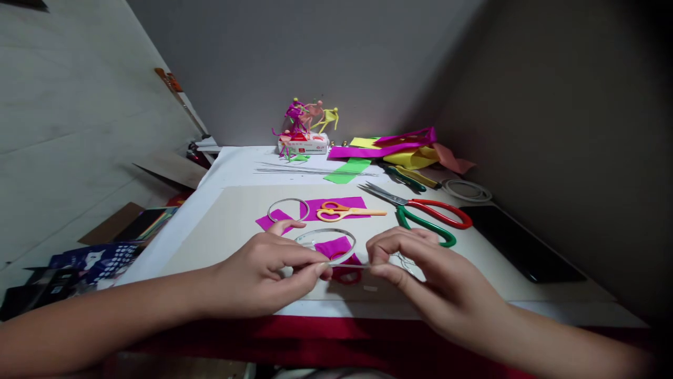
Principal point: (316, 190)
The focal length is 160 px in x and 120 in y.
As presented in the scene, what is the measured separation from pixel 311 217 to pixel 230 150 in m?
0.497

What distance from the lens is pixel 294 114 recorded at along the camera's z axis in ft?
1.516

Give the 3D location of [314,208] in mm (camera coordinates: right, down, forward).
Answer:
(-5, 50, 338)

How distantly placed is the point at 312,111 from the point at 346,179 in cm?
28.0

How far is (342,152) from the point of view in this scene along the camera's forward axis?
1.703 feet

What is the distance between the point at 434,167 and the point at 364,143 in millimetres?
230

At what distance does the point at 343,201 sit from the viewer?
13.89 inches

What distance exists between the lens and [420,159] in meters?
0.453

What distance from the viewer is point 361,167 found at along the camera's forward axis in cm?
47.8

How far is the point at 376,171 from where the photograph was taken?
1.515 ft

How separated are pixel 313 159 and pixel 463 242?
43.5 centimetres

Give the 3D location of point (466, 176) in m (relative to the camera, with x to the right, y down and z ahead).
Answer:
(0.388, -0.044, 0.423)

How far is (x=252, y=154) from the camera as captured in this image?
1.877 feet

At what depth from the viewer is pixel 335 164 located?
0.501m

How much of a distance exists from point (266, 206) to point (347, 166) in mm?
280

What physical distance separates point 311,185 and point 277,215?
0.441 feet

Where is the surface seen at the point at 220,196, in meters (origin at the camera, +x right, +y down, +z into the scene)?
(-0.222, 0.021, 0.377)

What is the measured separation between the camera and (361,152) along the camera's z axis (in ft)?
1.632
